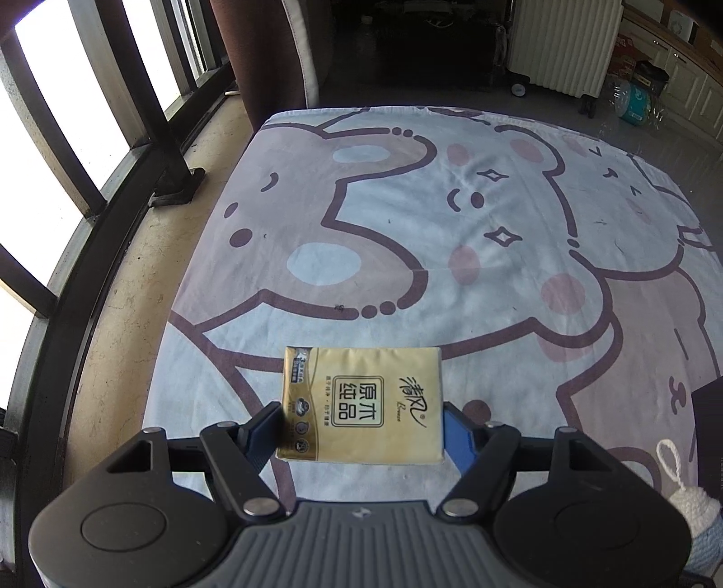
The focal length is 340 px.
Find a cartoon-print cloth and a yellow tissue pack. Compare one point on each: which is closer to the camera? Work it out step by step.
Cartoon-print cloth: pixel (561, 272), depth ≈ 27.0 cm
Yellow tissue pack: pixel (352, 405), depth ≈ 13.9 cm
Comparison: 13.9 < 27.0
Closer: yellow tissue pack
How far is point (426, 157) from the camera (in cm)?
35.0
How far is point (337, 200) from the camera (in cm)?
32.3
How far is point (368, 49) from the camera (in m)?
0.705
